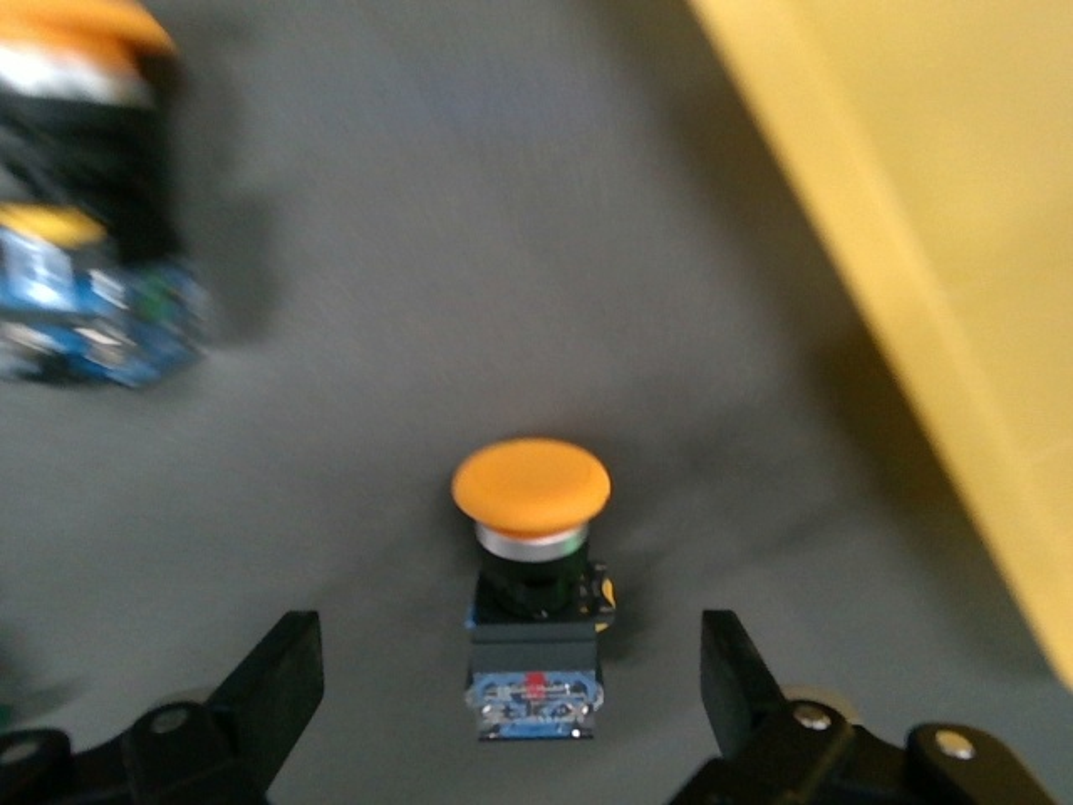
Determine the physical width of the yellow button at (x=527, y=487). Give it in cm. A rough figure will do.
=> Around 4 centimeters, I'd say.
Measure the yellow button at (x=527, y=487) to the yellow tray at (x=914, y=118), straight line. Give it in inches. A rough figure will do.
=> 5 inches
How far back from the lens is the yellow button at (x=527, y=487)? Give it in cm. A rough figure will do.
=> Depth: 16 centimeters.
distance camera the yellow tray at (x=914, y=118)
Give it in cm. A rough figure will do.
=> I'd say 16 centimeters.
